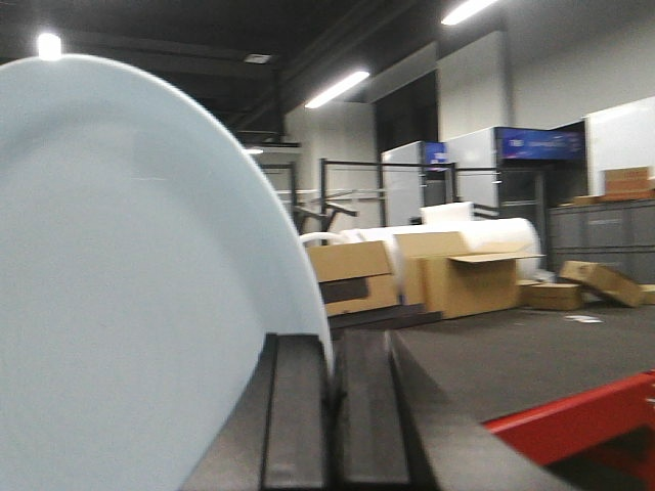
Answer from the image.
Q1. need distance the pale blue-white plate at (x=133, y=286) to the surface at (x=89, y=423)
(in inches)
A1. Looks like 1.7 in.

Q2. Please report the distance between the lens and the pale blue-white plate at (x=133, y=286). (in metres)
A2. Maybe 0.155 m.

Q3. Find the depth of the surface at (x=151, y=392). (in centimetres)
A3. 15.1 cm.

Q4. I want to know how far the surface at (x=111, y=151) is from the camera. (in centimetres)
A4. The surface at (x=111, y=151) sits about 15.6 cm away.

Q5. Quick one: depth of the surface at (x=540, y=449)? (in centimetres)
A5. Looks like 84.2 cm.

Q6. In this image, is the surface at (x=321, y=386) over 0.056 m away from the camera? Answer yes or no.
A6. yes

